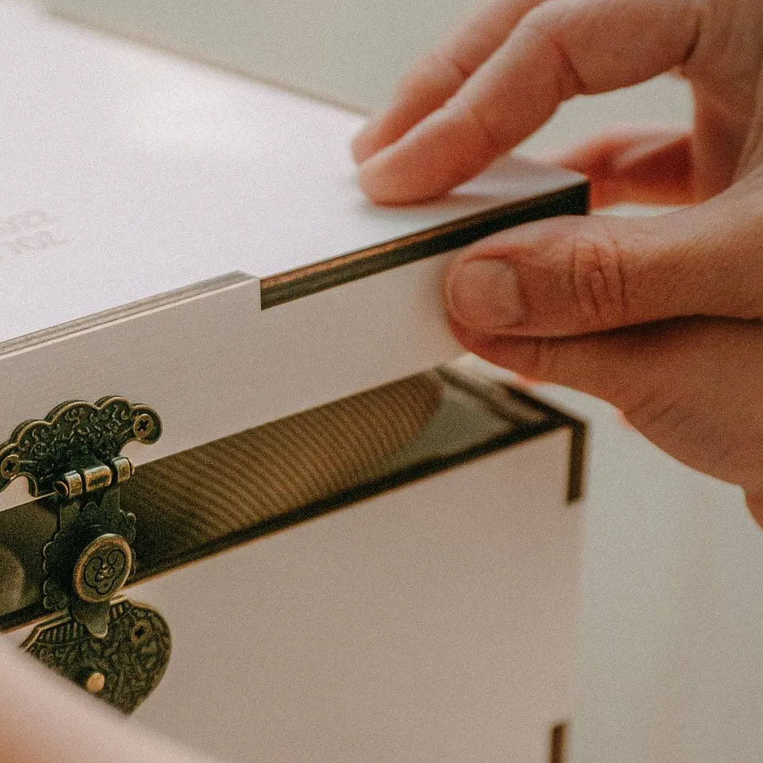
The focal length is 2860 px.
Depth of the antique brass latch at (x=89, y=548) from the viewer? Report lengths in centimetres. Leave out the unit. 46.8
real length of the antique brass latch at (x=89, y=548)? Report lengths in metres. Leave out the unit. 0.052
